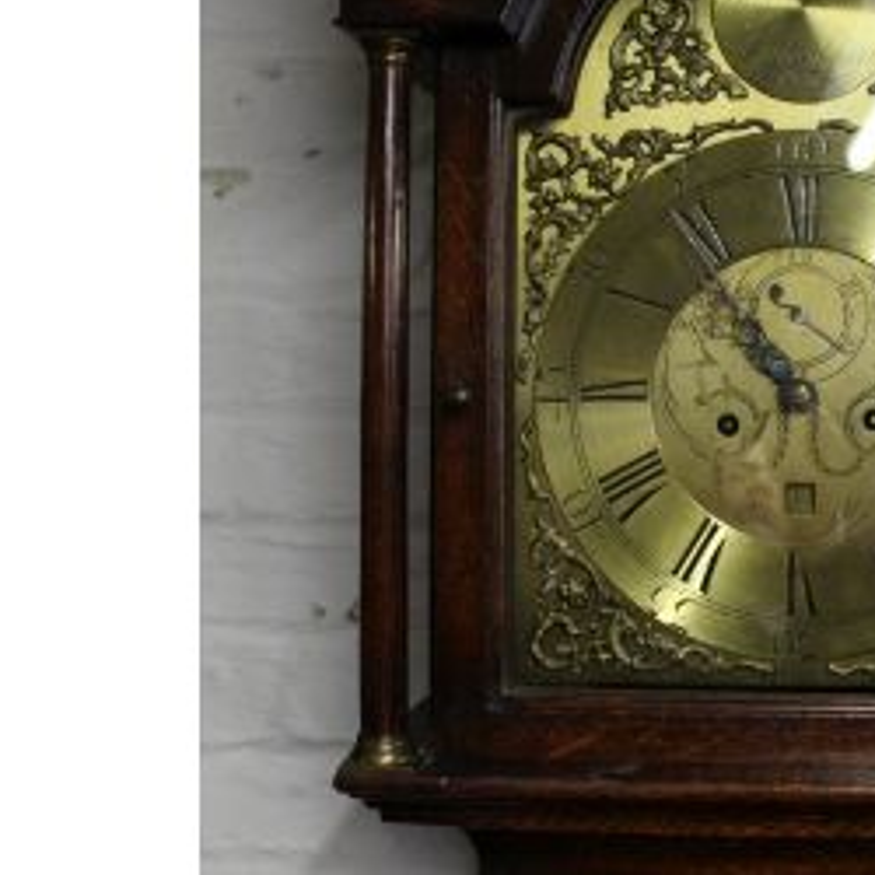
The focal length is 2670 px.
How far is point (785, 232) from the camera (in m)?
1.456
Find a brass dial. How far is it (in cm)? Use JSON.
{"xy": [799, 334], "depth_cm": 145.1}
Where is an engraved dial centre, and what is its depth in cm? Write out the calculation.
Position in the image: (803, 404)
Edge pixels: (782, 250), (820, 544)
Span in the image = sqrt((820 - 782)^2 + (544 - 250)^2) = 296 px
Real span: about 16.1 cm
Depth = focal length * real span / span in the image = 2670 * 16.1 / 296 = 145.2 cm
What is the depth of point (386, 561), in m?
1.432
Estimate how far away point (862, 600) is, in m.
1.447
